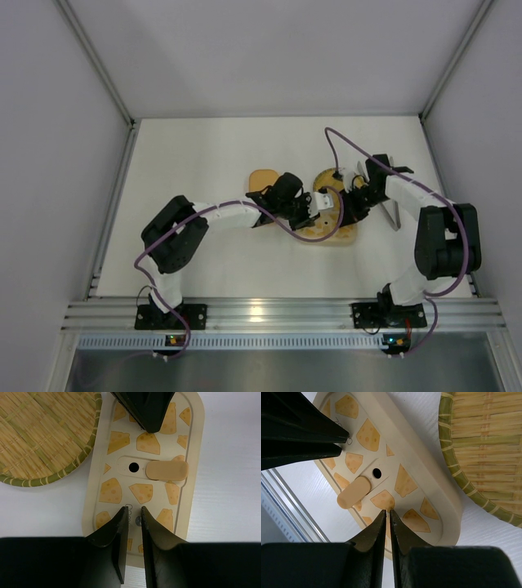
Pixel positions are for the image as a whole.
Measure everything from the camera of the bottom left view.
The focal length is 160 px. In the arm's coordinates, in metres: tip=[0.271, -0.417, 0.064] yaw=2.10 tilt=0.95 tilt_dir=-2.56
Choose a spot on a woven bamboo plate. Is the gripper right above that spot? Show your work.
Woven bamboo plate: at (45, 432)
Where the gripper would land: (133, 510)
Gap right in the image ~ -0.115 m
Gap up in the image ~ 0.096 m
Image right, in the arm's axes = (cos(yaw), sin(yaw)) = (cos(2.10), sin(2.10)) = (-0.505, 0.863)
Image up, in the arm's axes = (-sin(yaw), cos(yaw)) = (-0.863, -0.505)
Move = gap right * image right + gap up * image up = -0.115 * (-0.505, 0.863) + 0.096 * (-0.863, -0.505) = (-0.025, -0.148) m
New position = tip + move = (0.271, -0.417) + (-0.025, -0.148) = (0.246, -0.565) m
Length of the move = sqrt((-0.025)**2 + (-0.148)**2) = 0.150 m
Lined up (within 0.02 m)? 0.150 >= 0.02, so no
